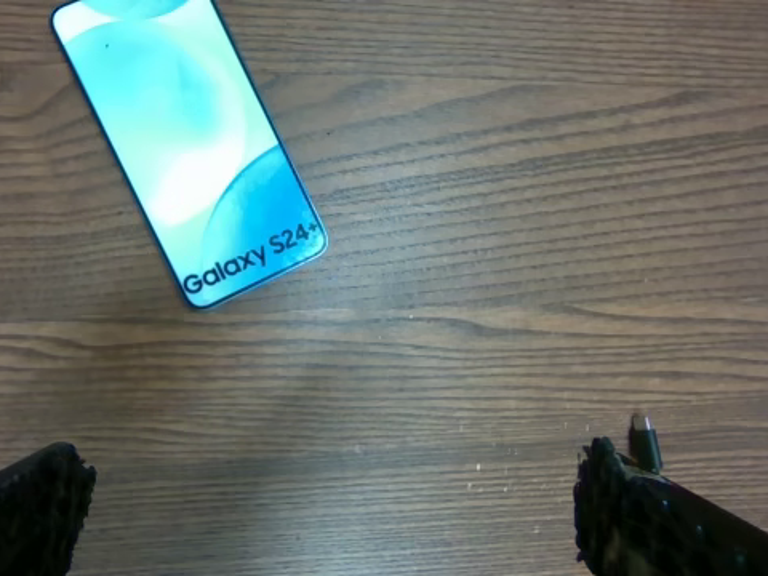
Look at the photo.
From the wrist camera view, is the phone on the gripper's left side? True or false?
True
How far off is the phone from whoever took this picture? Report lengths in cm.
24.7
